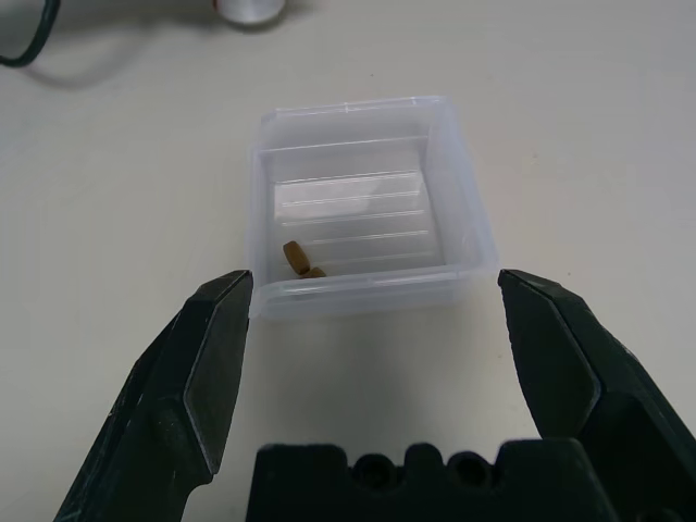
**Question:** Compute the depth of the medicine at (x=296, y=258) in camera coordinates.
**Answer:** It's roughly 215 millimeters from the lens.

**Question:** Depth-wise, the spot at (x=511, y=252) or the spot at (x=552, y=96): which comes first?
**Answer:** Going with the spot at (x=511, y=252).

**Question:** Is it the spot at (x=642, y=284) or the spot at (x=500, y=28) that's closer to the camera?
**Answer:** It looks like the spot at (x=642, y=284) is nearer.

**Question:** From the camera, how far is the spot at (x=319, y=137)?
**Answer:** I'd say 265 millimeters.

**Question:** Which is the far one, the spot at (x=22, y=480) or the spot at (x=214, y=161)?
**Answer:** My answer is the spot at (x=214, y=161).

